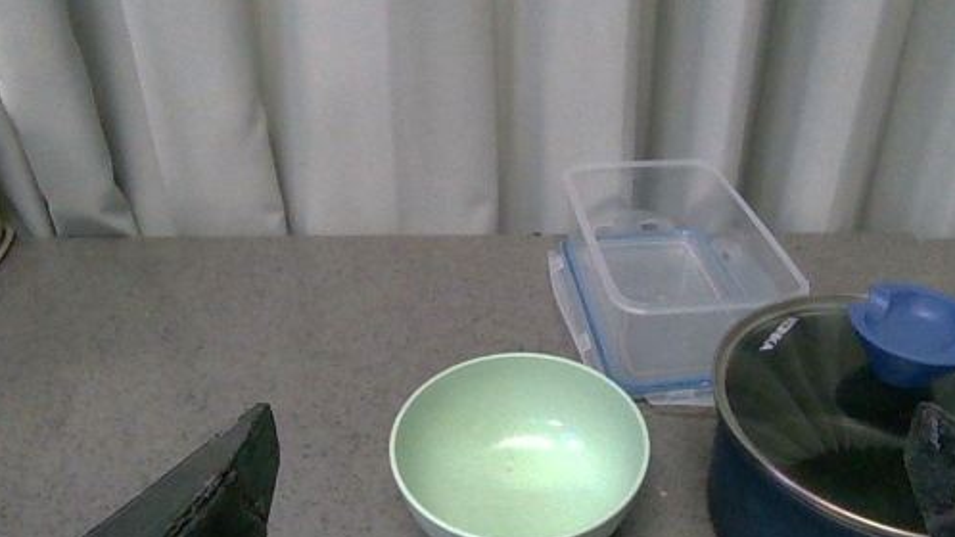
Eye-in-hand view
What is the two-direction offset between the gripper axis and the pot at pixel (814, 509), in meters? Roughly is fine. Move 0.12 m right and 0.18 m down.
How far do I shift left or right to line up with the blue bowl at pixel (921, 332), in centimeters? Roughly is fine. I'd say 17 cm right.
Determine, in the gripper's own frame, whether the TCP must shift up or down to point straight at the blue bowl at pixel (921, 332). It's down in the gripper's frame.
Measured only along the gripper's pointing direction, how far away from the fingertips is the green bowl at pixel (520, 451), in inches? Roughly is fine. About 10 in along the axis.
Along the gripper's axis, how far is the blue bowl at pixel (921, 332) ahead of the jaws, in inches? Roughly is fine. 8 in forward.
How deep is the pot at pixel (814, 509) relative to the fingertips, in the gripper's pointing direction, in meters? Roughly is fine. Around 0.15 m forward.
